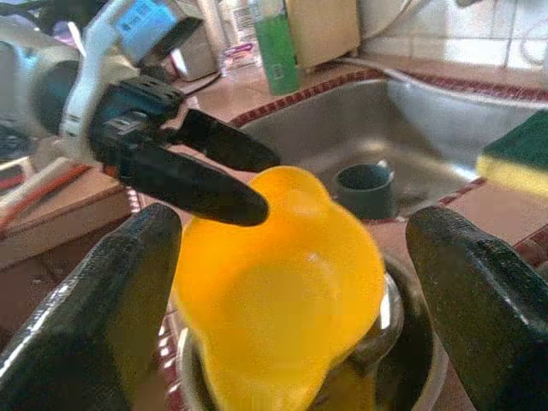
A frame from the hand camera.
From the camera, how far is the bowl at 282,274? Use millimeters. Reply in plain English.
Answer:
From the viewpoint of this photo, the bowl at 282,274 is 206 millimeters away.
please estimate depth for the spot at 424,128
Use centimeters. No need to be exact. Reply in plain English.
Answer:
In camera coordinates, the spot at 424,128 has a depth of 58 centimeters.
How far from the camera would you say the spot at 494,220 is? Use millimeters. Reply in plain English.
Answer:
The camera is separated from the spot at 494,220 by 261 millimeters.
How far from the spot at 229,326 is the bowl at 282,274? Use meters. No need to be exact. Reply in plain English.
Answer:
The estimated distance from the spot at 229,326 to the bowl at 282,274 is 0.04 meters.
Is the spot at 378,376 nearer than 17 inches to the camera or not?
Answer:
Yes.
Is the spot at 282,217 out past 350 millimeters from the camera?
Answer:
No.
